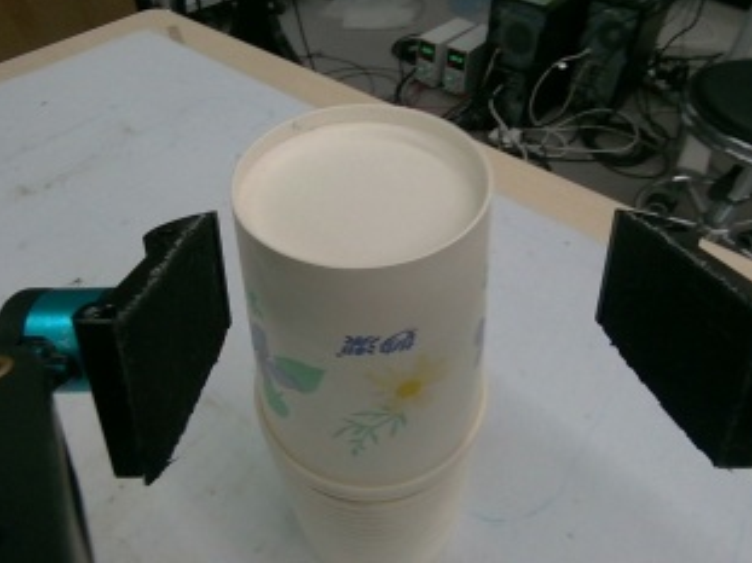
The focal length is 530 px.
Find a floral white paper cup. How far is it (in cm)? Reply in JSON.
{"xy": [363, 182], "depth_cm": 11.4}
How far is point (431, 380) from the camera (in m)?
0.12
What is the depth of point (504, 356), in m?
0.29
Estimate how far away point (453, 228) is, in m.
0.10
